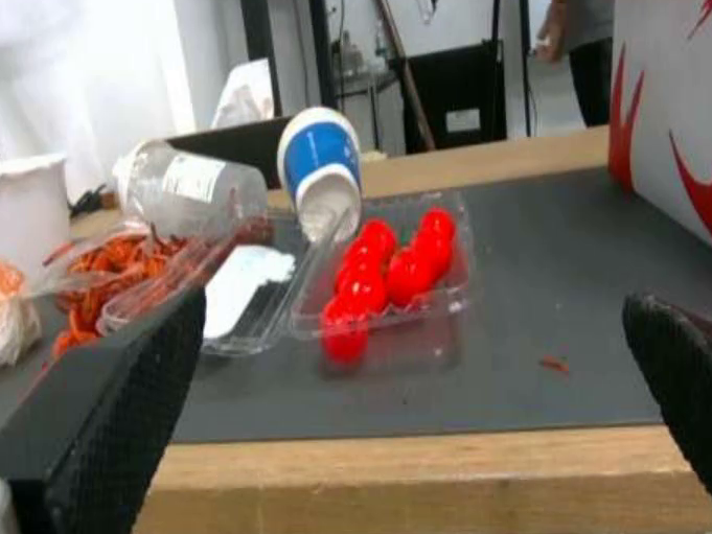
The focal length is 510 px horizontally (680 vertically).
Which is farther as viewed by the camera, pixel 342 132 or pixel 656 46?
pixel 342 132

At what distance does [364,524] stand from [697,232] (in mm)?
265

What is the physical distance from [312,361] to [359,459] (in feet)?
0.28

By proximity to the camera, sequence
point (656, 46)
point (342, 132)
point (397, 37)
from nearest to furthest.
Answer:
point (656, 46), point (342, 132), point (397, 37)

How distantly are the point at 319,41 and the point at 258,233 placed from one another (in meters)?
1.06

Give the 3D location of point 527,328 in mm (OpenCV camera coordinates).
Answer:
(95, 26, 280)

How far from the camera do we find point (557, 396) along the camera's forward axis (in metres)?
0.22

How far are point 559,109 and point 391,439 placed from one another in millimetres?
2730

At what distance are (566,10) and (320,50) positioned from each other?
661 millimetres

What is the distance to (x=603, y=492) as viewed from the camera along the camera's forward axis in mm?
182

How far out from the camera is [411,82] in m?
2.63

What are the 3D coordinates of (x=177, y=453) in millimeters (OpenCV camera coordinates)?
(-86, 67, 244)

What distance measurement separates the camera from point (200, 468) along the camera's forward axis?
23.2 cm

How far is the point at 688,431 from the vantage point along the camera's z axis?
0.319 feet

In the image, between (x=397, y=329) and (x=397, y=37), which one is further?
(x=397, y=37)

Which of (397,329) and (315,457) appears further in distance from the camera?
(397,329)

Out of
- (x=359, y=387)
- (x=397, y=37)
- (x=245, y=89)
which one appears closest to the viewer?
(x=359, y=387)

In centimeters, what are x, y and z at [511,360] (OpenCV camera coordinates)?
(7.9, 3.6, 25.7)

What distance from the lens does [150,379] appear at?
0.311 feet

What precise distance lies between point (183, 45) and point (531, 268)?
724 mm

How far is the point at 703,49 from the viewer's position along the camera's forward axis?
28.6cm

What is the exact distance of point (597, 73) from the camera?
1.02 metres

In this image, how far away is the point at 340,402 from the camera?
254mm
